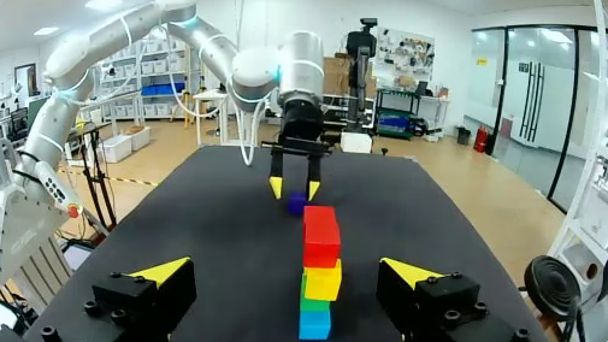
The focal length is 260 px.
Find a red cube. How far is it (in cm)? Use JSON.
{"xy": [320, 226], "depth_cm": 22.8}
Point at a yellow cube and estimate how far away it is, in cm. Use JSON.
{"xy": [324, 281], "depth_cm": 20.8}
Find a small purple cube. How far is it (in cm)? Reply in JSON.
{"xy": [296, 200], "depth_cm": 45.1}
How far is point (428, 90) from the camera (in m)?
4.053
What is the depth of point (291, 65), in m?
0.500
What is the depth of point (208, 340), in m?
0.215
